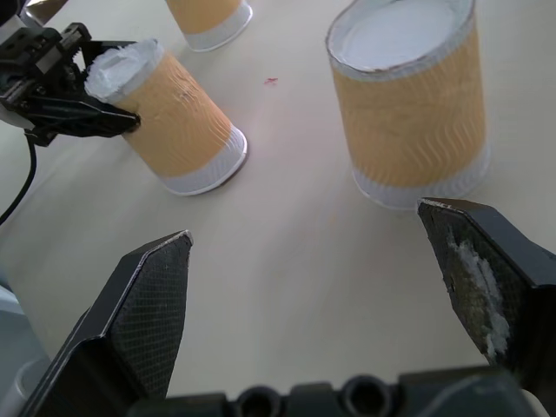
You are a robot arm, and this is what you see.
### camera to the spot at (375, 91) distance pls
It's 128 mm away.

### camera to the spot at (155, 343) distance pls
It's 73 mm away.

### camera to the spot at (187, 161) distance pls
It's 223 mm away.

